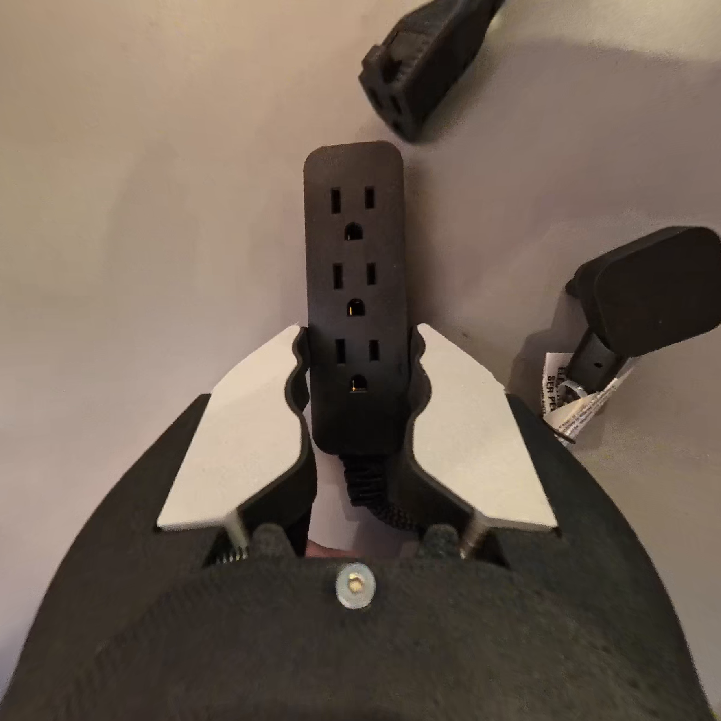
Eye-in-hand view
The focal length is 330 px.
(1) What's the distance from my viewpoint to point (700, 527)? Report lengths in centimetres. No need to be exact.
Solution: About 14 centimetres
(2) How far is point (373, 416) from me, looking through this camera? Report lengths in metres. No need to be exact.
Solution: About 0.12 metres
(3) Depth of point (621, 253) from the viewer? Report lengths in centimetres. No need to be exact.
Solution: About 10 centimetres
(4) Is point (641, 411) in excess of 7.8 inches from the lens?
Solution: No
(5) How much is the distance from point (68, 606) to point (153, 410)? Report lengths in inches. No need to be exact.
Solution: About 5 inches
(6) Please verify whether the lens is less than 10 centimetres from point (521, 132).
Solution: No
